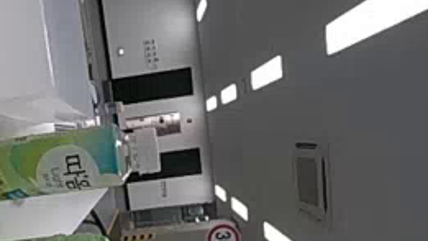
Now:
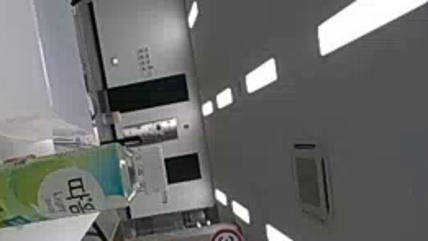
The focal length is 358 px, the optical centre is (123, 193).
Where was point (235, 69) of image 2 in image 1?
[241, 65]
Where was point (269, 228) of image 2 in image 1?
[267, 226]
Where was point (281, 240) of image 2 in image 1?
[278, 238]
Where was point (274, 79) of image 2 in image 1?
[280, 77]
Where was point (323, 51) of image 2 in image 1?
[330, 51]
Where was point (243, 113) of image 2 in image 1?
[247, 110]
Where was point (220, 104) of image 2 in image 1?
[224, 99]
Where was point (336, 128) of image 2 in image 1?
[339, 129]
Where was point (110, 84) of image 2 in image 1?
[115, 74]
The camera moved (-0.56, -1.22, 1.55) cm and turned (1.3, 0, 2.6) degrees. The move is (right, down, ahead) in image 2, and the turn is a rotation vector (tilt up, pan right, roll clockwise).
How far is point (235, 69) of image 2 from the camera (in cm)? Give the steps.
Same point in image 1: (241, 65)
Lens distortion: small
With the camera's turn undone = (241, 65) rotated by (-1.3, 0, -2.6) degrees = (234, 69)
Disparity in x = 234 - 235 = -1 px, too small to triangulate
Depth by eye ≈ 646.5 cm
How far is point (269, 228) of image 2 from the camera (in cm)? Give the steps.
Same point in image 1: (267, 226)
Lens distortion: small
With the camera's turn undone = (267, 226) rotated by (-1.3, 0, -2.6) degrees = (269, 228)
Disparity in x = 269 - 269 = 0 px, too small to triangulate
Depth by eye ≈ 589.3 cm
